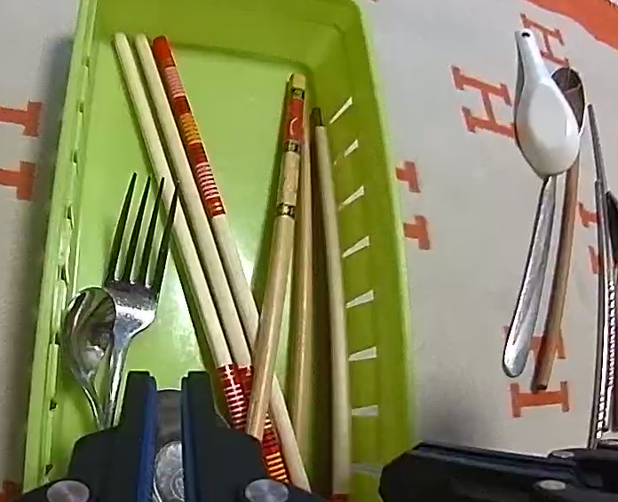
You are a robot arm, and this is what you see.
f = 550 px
how far is it the surface at 408,61 to the white ceramic spoon at pixel 550,114
Tell me briefly.
Answer: Best guess: 94 millimetres.
Depth check: is the white ceramic spoon at pixel 550,114 in front of the fork at pixel 141,258 from the camera's point of view?
Answer: no
depth from camera for the surface at 133,287
Tell me briefly.
Answer: Estimated at 185 millimetres.
